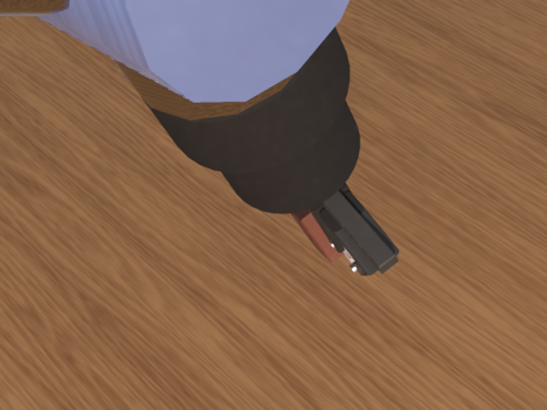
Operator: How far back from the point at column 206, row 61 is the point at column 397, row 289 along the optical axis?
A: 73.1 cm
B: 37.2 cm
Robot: B
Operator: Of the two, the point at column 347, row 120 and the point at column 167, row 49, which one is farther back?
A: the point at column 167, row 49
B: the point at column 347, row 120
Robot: B
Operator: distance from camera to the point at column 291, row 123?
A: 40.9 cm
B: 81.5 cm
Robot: A
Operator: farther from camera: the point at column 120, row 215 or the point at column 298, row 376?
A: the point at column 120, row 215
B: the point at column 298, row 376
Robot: A
